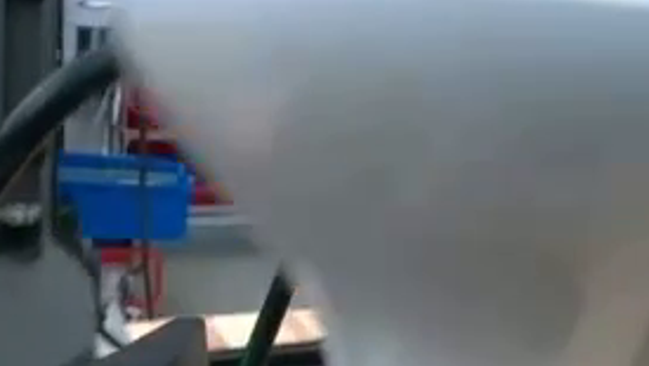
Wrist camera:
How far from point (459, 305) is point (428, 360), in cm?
0.8 cm
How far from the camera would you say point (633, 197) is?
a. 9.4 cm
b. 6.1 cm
b
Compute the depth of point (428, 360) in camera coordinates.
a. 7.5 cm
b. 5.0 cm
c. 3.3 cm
a
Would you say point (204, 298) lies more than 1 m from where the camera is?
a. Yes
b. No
a
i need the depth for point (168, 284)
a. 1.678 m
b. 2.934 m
b
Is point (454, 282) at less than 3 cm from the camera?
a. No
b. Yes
a
